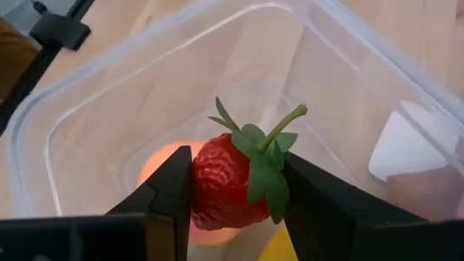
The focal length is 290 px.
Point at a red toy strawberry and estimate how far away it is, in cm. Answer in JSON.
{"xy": [240, 187], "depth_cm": 8.8}
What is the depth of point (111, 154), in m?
0.20
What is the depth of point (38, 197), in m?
0.20
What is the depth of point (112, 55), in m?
0.24
